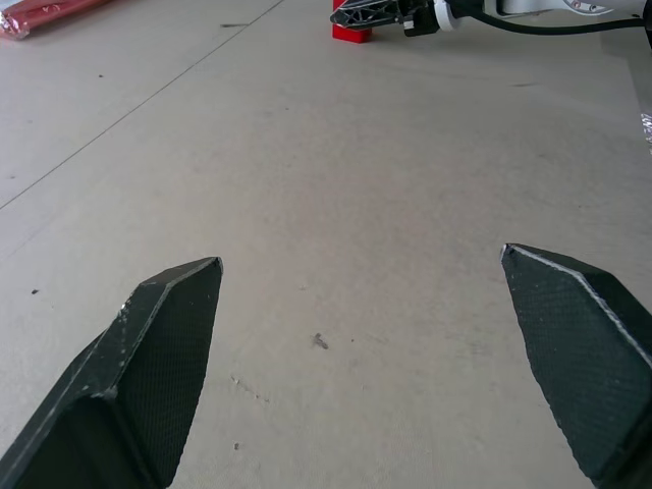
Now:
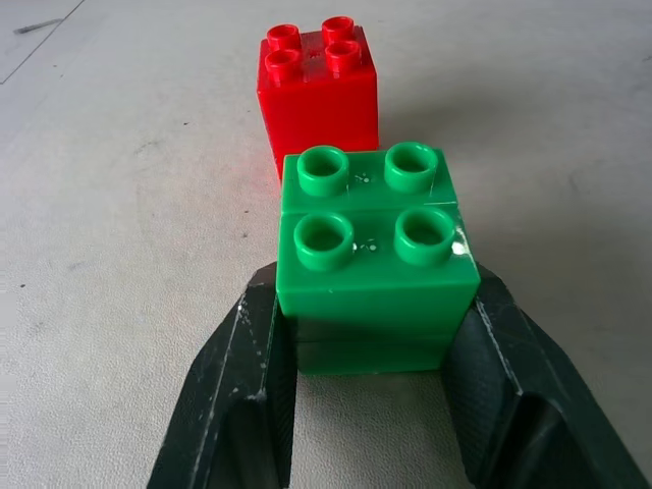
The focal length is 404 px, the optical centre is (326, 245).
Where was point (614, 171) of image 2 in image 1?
[449, 208]
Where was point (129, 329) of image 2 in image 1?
[225, 195]
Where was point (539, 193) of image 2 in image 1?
[409, 205]
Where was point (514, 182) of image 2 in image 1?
[403, 197]
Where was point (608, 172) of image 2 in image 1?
[446, 208]
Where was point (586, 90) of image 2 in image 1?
[476, 171]
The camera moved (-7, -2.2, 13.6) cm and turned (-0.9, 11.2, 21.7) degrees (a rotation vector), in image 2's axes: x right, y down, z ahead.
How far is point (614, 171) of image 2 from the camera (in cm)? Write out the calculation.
Same point in image 1: (449, 208)
Lens distortion: small
With the camera's turn undone = (449, 208) rotated by (0.9, -11.2, -21.7) degrees = (346, 176)
Disparity in x = 346 - 614 = -268 px
Pixels from centre = 346 - 326 = 20 px
Depth = (focal length * move right - pixels from centre * move ahead) / disparity = (404 * (-7) - 20 * 13.6) / (-268) = (-2828 - 272) / (-268) = -3100 / (-268) = 11.6 cm
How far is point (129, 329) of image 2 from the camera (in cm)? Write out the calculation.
Same point in image 1: (225, 195)
Lens distortion: small
With the camera's turn undone = (225, 195) rotated by (0.9, -11.2, -21.7) degrees = (123, 244)
Disparity in y = 244 - 329 = -85 px
Pixels from centre = 244 - 245 = -1 px
Depth = (focal length * move down - pixels from centre * move ahead) / disparity = (404 * (-2.2) - (-1) * 13.6) / (-85) = (-888.8 - (-13.6)) / (-85) = -875.2 / (-85) = 10.3 cm
